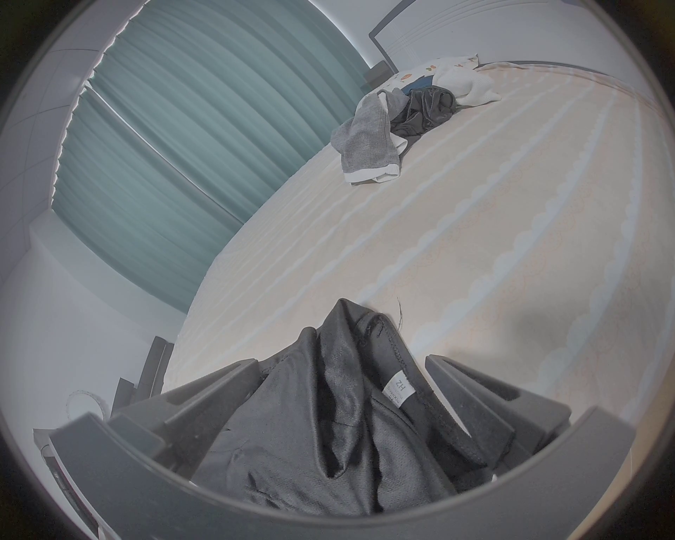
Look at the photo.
Could you check which is nearer to the camera, the surface at column 477, row 276 or the surface at column 327, row 103? -> I'd say the surface at column 477, row 276.
Can you tell how far the surface at column 436, row 256 is from the camera? -> I'd estimate 159 millimetres.
How much distance separates the camera from the surface at column 424, row 297? -> It's roughly 146 millimetres from the lens.
I'd like the distance from the camera to the surface at column 172, row 325. -> That's 1745 millimetres.
Give the 3D distance separating the surface at column 424, row 297 and the surface at column 327, row 103. -> Somewhere around 1638 millimetres.
Report the depth value at the surface at column 337, row 140. -> The surface at column 337, row 140 sits about 349 millimetres away.
